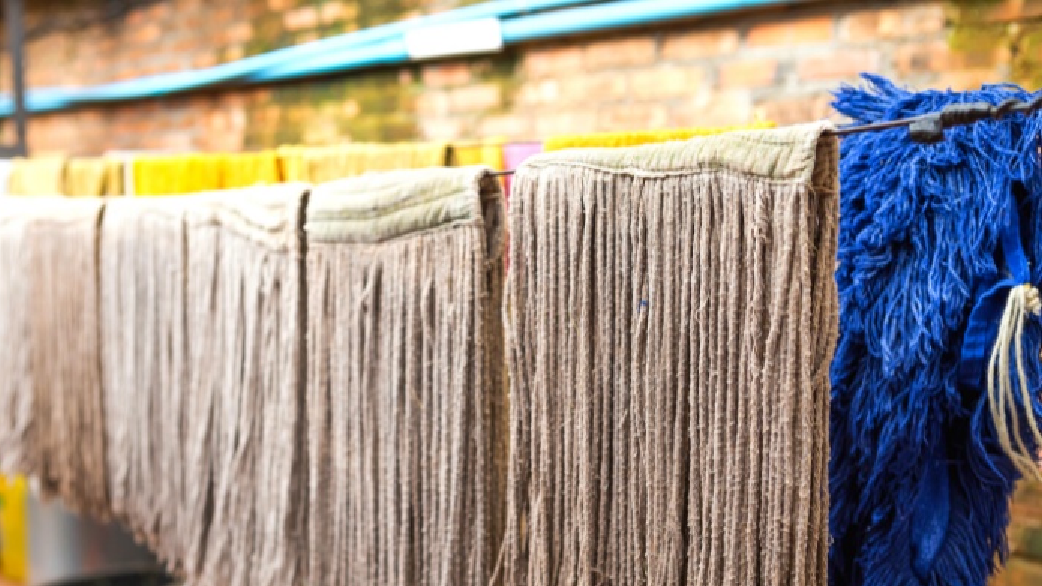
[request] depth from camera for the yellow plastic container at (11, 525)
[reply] Roughly 3.8 metres
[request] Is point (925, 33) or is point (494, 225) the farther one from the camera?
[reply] Point (925, 33)
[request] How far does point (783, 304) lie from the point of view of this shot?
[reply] Roughly 1.4 metres
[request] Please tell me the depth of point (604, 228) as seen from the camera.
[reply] Roughly 1.5 metres
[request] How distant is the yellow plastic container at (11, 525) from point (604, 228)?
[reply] Roughly 2.6 metres
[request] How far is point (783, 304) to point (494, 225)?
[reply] Roughly 0.3 metres
